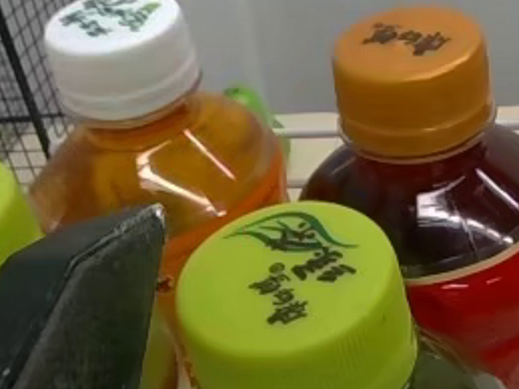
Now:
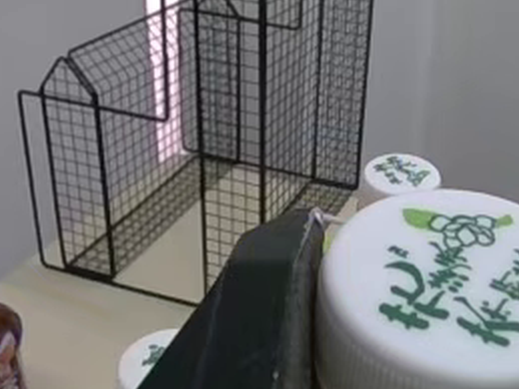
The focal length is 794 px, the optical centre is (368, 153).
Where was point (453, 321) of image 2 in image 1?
moved
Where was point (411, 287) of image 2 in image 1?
moved
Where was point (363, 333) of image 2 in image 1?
moved
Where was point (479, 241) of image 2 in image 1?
moved
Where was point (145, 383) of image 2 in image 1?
on the gripper
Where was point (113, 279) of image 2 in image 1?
out of view
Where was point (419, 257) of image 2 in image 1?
moved
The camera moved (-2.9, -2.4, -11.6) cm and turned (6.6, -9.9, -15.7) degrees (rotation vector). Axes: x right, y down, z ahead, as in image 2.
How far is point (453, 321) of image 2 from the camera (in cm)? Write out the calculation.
Match in image 1: it moved, so can't triangulate
Depth ≈ 7.6 cm
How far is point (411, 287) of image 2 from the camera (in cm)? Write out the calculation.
Match in image 1: it moved, so can't triangulate
Depth ≈ 8.0 cm
